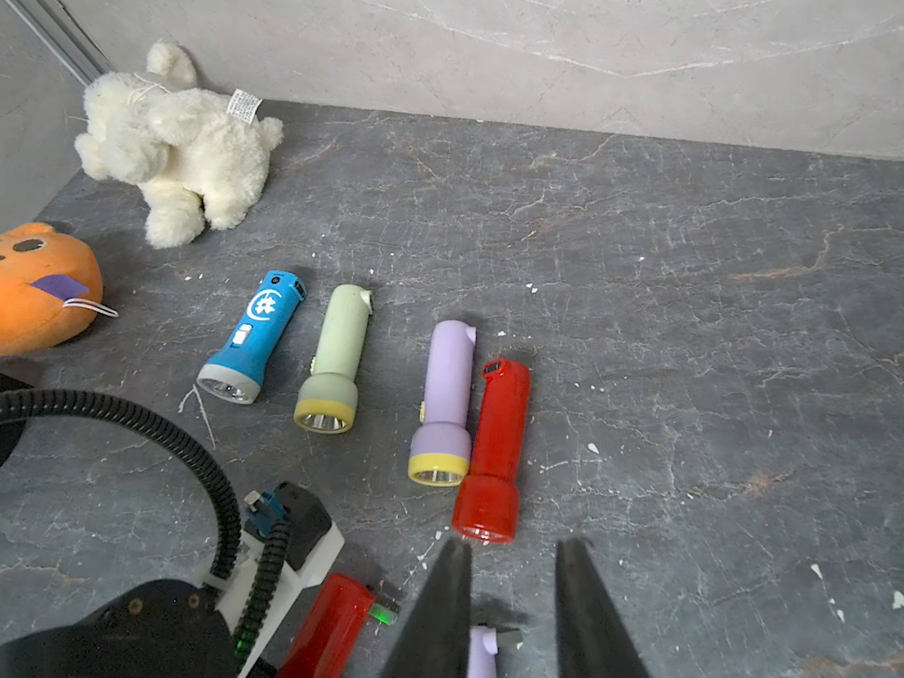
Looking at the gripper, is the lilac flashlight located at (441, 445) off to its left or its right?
left
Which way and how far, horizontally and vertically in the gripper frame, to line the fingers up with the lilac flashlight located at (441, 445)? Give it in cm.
5.7 to the left; 15.8 down
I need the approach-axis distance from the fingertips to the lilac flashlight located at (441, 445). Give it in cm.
19.5
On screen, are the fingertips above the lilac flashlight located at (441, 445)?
no
